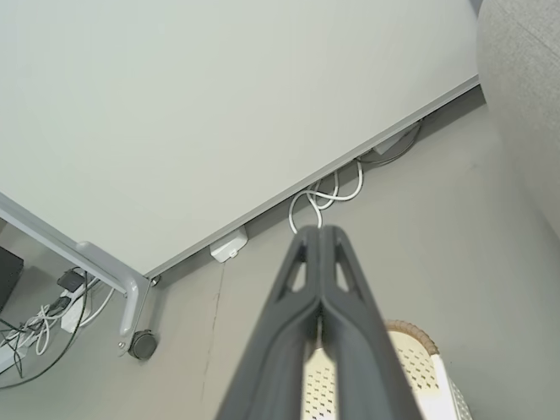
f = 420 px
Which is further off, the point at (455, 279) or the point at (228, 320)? point at (228, 320)
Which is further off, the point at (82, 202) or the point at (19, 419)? point at (19, 419)
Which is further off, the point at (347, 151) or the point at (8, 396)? point at (8, 396)
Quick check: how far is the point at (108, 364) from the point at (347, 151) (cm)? 79
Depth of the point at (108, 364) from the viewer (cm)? 107
